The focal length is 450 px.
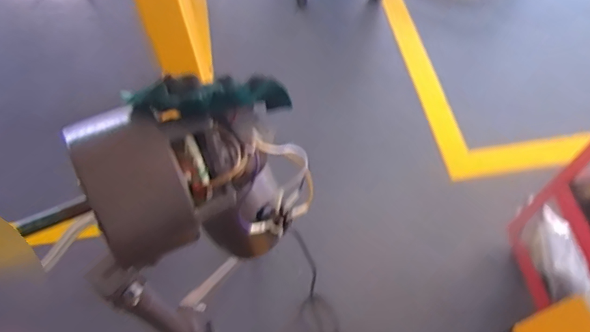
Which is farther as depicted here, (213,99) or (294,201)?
(294,201)

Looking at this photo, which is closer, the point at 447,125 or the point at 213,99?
the point at 213,99

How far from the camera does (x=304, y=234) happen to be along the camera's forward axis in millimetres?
2544

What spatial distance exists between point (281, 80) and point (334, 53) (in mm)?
316

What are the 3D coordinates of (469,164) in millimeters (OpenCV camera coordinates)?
(669, -6, 1713)

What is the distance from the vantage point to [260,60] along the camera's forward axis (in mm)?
2313

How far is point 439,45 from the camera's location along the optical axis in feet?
8.151

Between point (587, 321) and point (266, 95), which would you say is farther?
point (587, 321)

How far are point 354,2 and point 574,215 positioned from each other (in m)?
1.422

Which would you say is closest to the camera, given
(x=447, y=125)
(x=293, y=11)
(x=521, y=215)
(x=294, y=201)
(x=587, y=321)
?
(x=294, y=201)

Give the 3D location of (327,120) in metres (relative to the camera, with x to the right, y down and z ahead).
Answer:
(0.181, -0.253, 2.456)

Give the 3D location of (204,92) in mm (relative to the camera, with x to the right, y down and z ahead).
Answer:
(-79, -64, 389)

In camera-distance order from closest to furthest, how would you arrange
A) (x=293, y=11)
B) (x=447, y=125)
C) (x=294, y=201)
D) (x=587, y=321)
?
(x=294, y=201) → (x=587, y=321) → (x=447, y=125) → (x=293, y=11)

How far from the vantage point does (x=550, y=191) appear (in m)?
1.177

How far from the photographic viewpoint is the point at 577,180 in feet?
3.806

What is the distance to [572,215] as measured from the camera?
1.130 metres

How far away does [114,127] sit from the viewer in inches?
16.02

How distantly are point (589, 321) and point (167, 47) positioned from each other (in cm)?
134.9

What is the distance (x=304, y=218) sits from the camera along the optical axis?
2.634 metres

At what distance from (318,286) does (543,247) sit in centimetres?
105.0

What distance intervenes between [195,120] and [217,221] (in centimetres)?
34.3

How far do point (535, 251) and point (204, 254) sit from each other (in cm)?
95.0

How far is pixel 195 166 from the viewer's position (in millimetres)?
414
